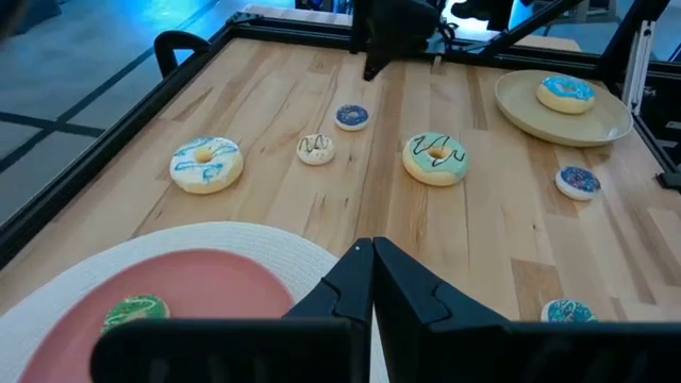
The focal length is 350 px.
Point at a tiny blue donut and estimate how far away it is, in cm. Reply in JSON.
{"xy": [351, 113], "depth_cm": 51.6}
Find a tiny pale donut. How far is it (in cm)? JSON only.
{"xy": [433, 153], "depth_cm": 43.3}
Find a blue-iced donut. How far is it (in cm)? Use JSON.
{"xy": [566, 95], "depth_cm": 53.0}
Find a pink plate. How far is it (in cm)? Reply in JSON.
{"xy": [211, 283], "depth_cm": 30.3}
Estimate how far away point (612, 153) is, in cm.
48.8
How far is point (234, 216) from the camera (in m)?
0.381
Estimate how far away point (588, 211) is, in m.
0.408
